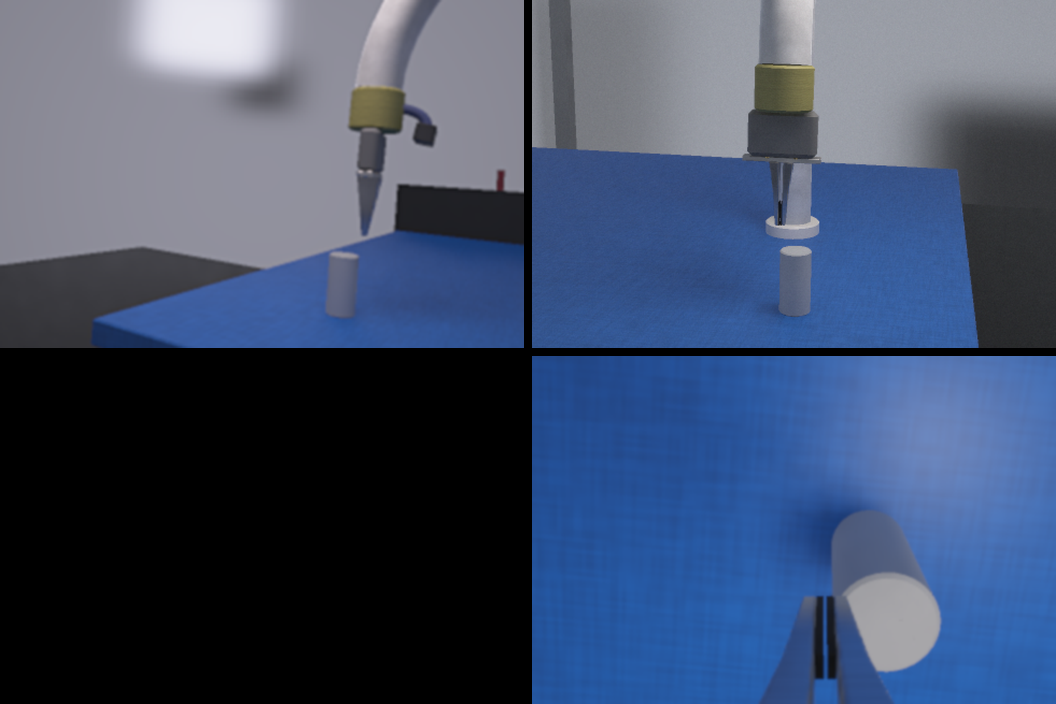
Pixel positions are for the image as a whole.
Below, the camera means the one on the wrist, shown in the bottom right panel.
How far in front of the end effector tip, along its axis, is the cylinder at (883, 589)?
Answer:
2.5 centimetres
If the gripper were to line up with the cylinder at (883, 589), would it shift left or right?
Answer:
right
